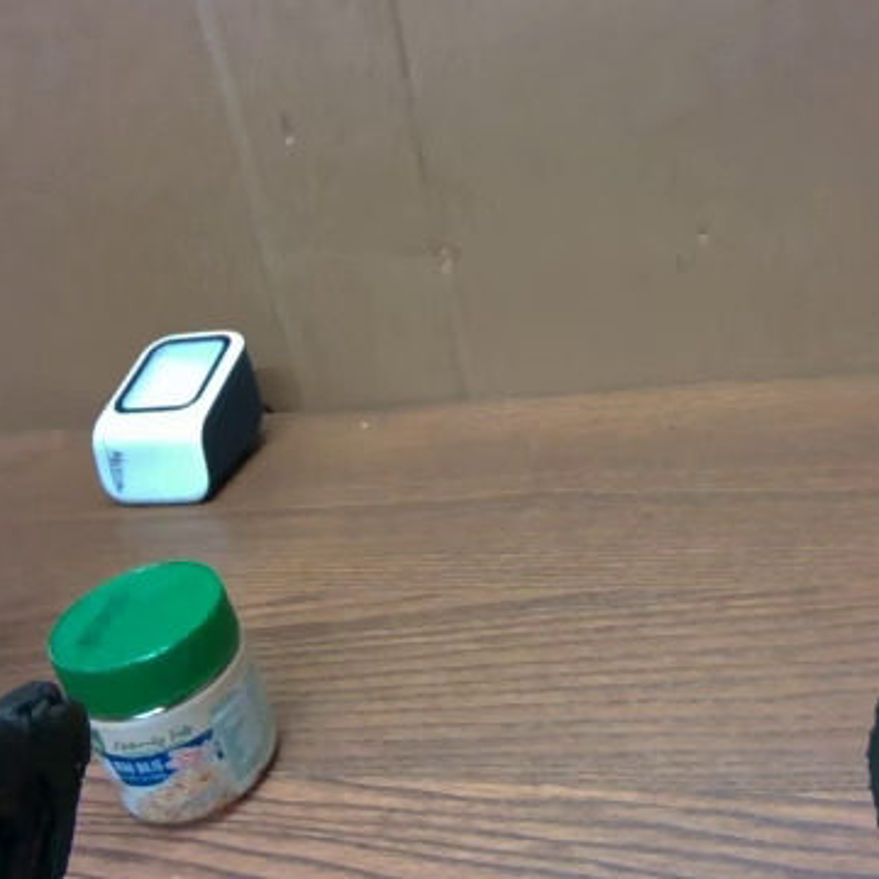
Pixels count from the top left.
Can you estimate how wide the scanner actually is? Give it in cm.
11.7 cm.
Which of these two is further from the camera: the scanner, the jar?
The scanner.
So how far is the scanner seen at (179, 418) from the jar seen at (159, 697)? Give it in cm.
30.6 cm.
